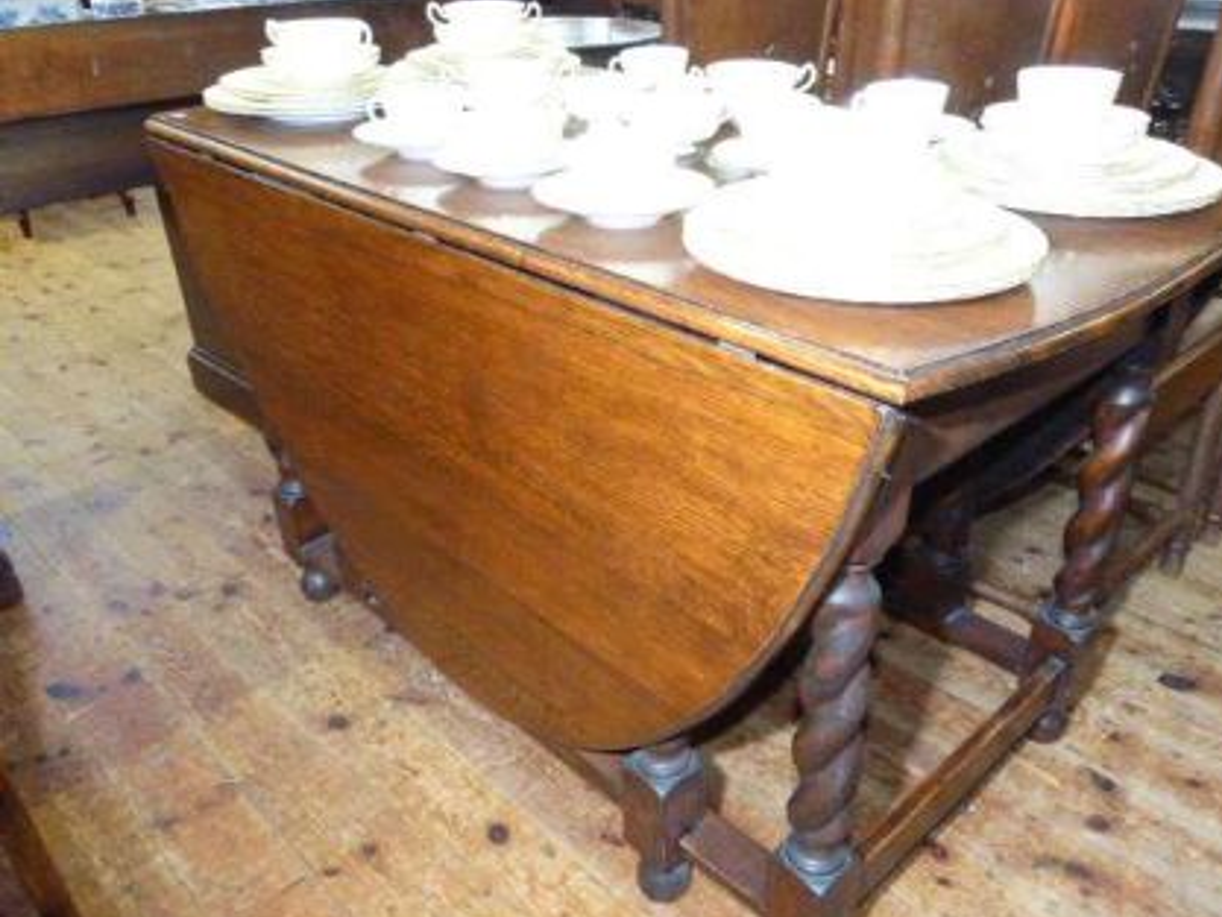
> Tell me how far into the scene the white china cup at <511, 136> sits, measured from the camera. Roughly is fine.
1.5 m.
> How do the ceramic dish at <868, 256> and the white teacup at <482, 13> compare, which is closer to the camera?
The ceramic dish.
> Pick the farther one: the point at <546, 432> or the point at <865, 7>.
The point at <865, 7>.
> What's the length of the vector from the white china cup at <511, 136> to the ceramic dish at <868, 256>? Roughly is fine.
0.4 m.
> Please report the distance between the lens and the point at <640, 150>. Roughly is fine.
1.4 m.
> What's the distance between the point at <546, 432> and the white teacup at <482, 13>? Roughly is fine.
0.7 m.
